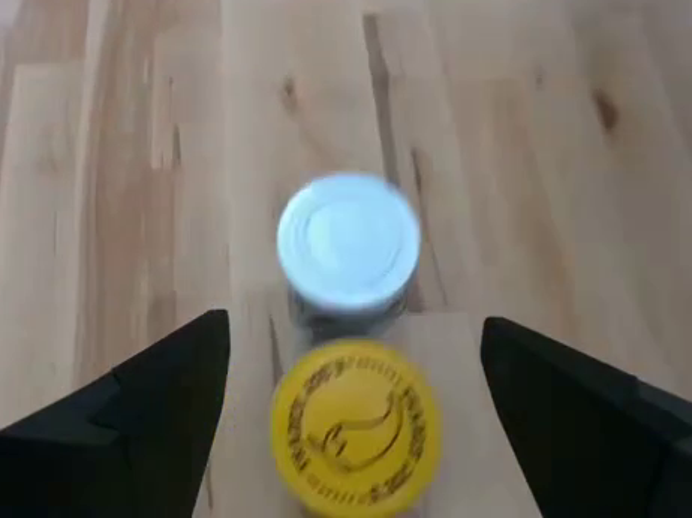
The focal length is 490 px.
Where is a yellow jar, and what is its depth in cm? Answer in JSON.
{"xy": [357, 418], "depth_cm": 13.2}
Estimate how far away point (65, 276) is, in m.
0.261
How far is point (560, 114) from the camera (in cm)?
28.6
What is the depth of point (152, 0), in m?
0.320
